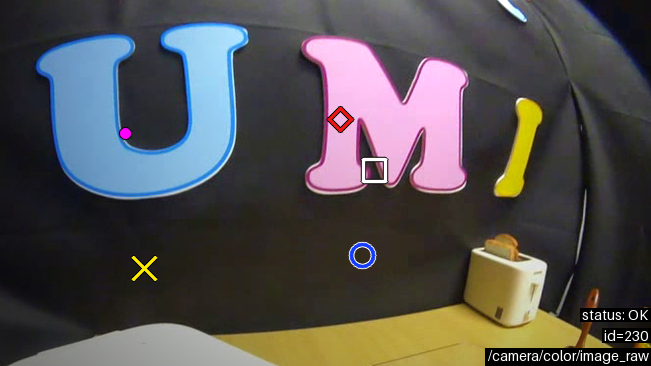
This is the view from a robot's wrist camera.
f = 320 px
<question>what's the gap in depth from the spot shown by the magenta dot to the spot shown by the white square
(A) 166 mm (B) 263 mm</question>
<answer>(A)</answer>
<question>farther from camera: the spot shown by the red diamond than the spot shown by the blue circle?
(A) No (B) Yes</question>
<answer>(A)</answer>
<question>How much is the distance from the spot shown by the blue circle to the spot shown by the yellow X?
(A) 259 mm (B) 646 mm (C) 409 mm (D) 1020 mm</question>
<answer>(C)</answer>
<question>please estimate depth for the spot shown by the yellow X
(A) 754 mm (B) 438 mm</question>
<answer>(B)</answer>
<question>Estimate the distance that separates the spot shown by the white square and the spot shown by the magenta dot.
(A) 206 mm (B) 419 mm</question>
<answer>(B)</answer>
